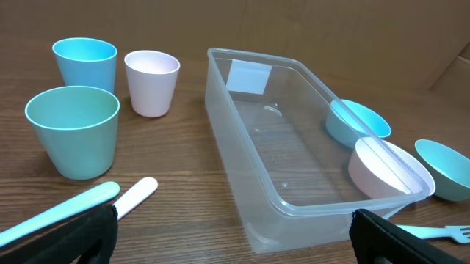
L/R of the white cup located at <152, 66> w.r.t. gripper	left
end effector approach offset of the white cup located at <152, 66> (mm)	311
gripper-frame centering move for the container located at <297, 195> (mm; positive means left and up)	(-85, -149)
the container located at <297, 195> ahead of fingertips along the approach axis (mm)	185
